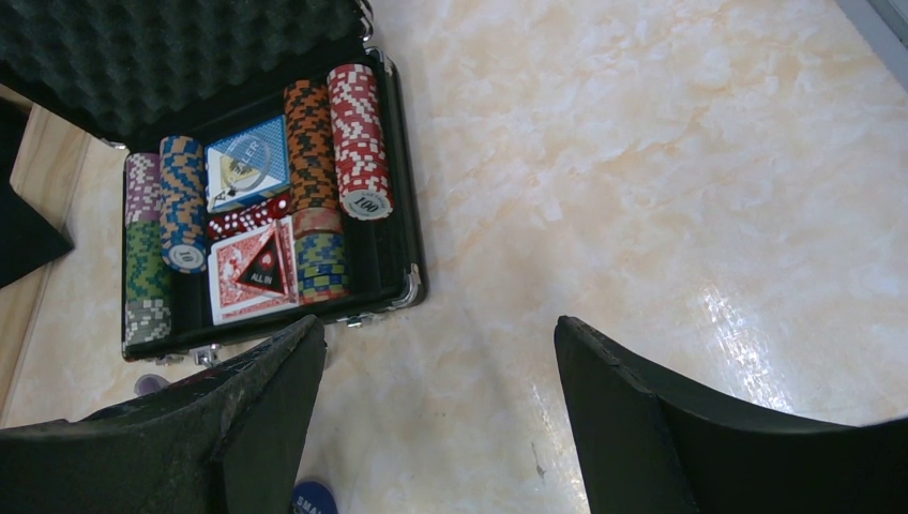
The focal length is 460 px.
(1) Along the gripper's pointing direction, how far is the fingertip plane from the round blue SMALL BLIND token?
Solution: 0.9 centimeters.
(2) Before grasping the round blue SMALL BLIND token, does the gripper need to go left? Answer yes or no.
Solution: Yes.
